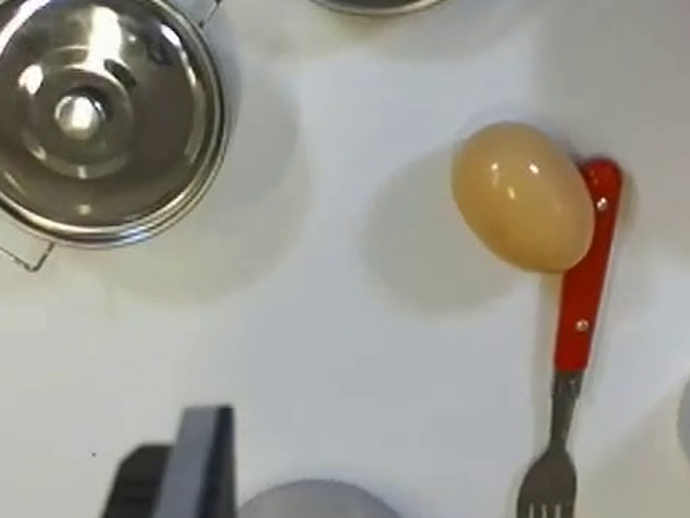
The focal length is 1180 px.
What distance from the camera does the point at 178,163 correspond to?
17.21 inches

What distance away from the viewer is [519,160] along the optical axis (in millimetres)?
433

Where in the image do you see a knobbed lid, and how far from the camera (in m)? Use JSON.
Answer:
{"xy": [83, 112], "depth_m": 0.424}

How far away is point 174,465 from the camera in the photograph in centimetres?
14.1

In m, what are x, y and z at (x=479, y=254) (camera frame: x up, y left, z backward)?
(0.002, -0.054, -0.476)

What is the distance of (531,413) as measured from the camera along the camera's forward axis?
1.628ft

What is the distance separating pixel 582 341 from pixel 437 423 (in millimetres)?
70

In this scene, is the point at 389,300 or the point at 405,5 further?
the point at 389,300

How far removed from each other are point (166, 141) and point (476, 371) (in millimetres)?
160

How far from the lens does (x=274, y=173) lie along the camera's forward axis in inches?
18.34

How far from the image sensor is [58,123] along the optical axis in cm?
42.5

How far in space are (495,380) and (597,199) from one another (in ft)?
0.287

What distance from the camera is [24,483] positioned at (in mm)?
504

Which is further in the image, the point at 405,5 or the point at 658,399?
the point at 658,399

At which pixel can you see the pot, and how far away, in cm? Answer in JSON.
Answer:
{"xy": [321, 517], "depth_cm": 48.8}

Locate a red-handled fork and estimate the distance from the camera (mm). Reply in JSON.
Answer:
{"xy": [584, 300], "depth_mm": 473}

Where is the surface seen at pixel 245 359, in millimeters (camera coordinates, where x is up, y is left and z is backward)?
(-42, 41, -487)

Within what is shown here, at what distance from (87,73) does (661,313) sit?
0.246 m

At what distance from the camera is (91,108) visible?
1.390 feet

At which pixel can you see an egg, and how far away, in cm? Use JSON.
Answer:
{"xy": [521, 196], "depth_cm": 43.3}

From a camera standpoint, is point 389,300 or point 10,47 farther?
point 389,300
